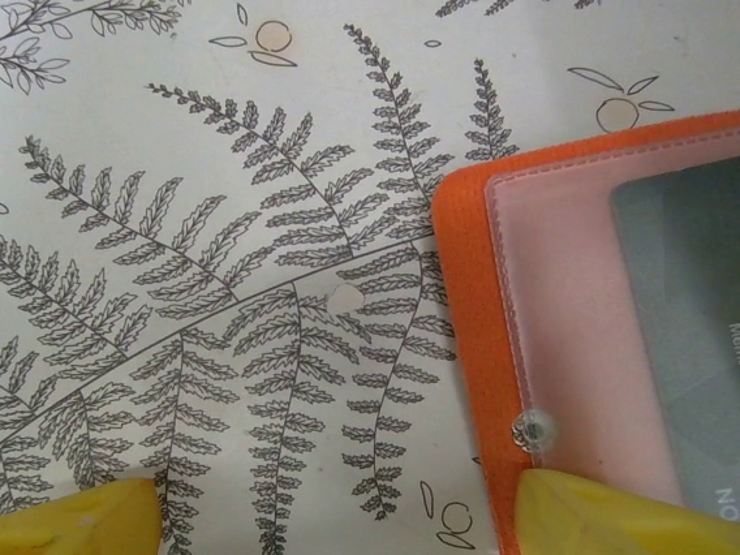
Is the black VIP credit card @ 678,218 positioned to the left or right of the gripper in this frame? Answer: right
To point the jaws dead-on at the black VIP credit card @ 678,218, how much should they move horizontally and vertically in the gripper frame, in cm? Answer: right 6.3 cm and up 4.7 cm
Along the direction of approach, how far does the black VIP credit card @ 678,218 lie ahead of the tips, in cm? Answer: ~2.3 cm
